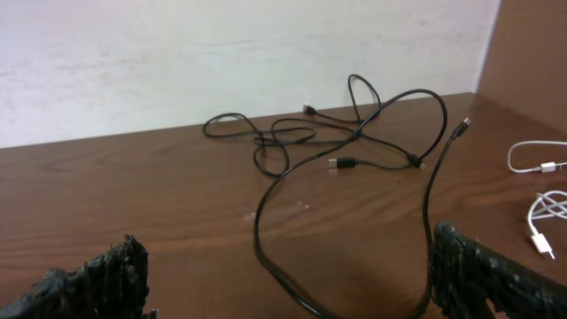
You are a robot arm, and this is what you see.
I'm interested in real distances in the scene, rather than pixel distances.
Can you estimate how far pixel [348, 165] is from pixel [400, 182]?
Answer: 7.7 cm
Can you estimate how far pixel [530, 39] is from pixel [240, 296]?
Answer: 65.5 cm
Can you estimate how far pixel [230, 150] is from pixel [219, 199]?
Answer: 13.4 cm
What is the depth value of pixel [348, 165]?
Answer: 43.4 cm
